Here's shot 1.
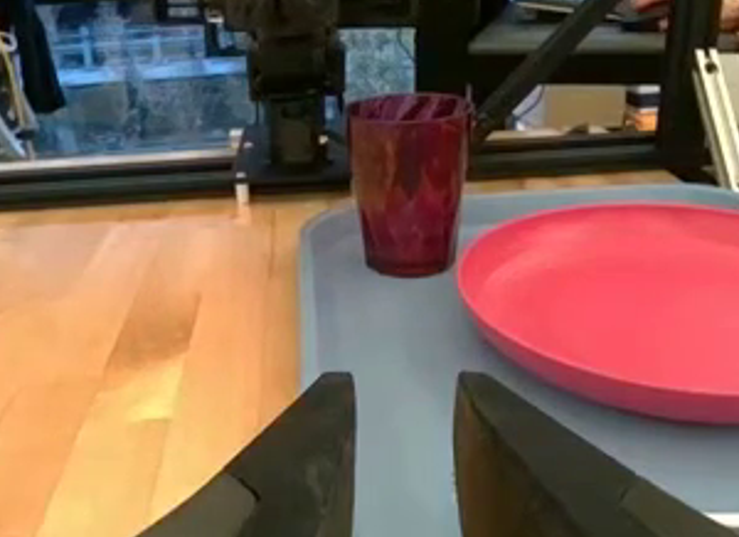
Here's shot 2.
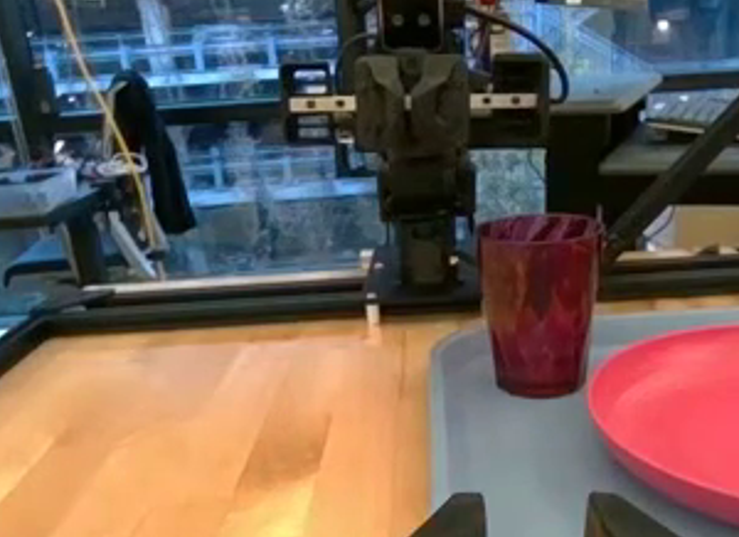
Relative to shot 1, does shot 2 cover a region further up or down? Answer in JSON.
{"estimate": "up"}

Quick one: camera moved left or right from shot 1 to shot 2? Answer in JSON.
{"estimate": "left"}

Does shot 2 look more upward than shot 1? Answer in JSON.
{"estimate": "yes"}

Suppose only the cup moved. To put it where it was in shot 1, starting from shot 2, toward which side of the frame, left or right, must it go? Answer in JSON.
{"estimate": "left"}

